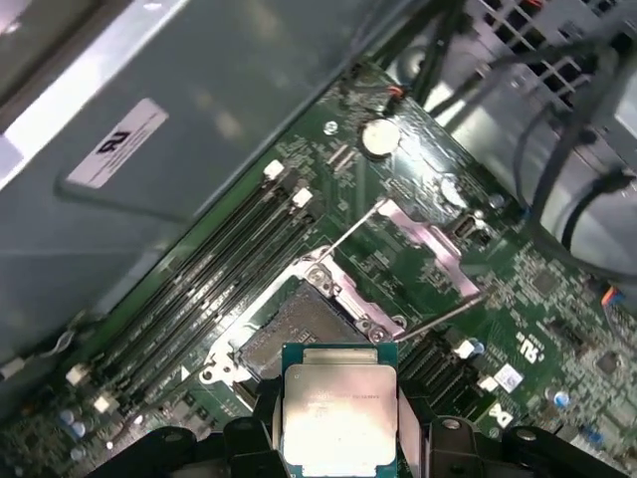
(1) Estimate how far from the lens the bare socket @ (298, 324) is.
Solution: 21.7 cm
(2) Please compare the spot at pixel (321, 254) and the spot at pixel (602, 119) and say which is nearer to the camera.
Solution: the spot at pixel (602, 119)
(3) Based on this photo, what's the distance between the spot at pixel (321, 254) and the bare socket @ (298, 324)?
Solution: 4.0 cm
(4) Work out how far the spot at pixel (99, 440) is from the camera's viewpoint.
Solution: 22.0 cm
